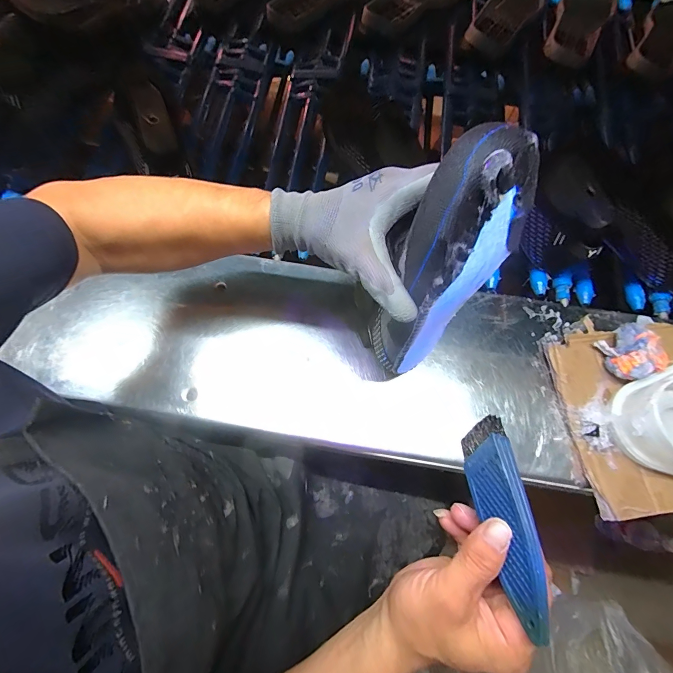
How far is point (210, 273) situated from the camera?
1.572 feet

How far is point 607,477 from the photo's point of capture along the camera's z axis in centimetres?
38.7

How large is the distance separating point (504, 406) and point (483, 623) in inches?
9.49

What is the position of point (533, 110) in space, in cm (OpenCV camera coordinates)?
(34.2, -39.4, 61.7)

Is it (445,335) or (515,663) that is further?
(445,335)

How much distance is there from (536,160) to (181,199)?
27.0cm

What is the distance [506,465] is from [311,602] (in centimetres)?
32.1

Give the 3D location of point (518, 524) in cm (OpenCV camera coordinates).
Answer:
(11.9, 12.3, 23.1)

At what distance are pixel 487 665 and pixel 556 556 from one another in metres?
1.004

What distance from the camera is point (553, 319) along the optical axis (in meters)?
0.464

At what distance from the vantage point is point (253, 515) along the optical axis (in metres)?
0.401

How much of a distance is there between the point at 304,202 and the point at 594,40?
0.744 metres

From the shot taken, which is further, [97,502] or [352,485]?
[352,485]

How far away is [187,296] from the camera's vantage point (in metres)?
0.469

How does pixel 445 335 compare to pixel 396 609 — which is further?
pixel 445 335

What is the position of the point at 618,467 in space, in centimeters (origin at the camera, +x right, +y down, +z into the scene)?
(30.9, 14.4, 38.9)

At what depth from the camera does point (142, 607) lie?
0.185m

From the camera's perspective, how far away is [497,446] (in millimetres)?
258

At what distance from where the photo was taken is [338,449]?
410 millimetres

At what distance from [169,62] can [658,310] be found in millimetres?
924

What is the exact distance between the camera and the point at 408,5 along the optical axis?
667mm

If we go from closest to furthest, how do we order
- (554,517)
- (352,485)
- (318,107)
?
(352,485), (318,107), (554,517)

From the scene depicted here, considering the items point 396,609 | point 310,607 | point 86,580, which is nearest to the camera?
point 86,580
